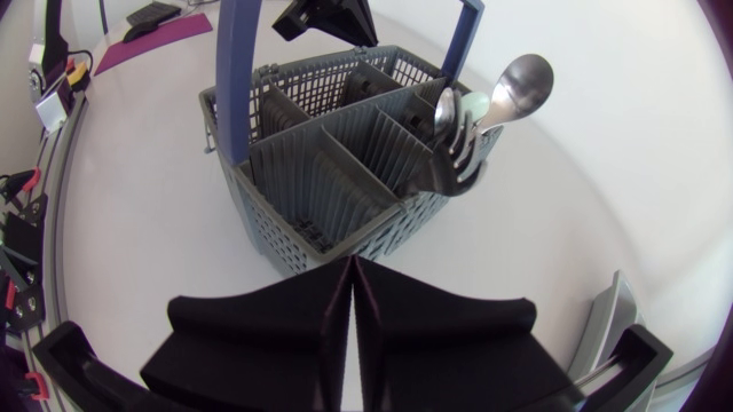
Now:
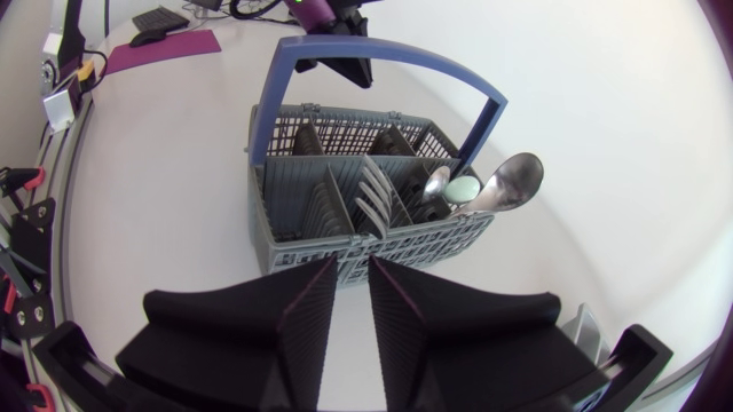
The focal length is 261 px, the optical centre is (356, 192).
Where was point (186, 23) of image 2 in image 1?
[178, 11]
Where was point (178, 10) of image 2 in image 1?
[170, 2]
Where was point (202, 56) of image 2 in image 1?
[194, 39]
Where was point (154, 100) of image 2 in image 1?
[145, 86]
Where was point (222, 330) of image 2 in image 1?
on the gripper
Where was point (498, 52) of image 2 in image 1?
out of view
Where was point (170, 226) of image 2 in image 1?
[155, 202]
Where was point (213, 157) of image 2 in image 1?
[200, 128]
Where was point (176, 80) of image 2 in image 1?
[168, 64]
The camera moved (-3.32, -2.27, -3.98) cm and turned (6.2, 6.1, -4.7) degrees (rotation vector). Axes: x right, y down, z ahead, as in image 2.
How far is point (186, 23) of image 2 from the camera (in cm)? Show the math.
Same point in image 1: (178, 11)
Lens distortion: too large to triangulate
Estimated depth ≈ 60.8 cm
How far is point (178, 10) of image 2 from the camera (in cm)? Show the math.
Same point in image 1: (170, 2)
Lens distortion: too large to triangulate
Estimated depth ≈ 77.0 cm
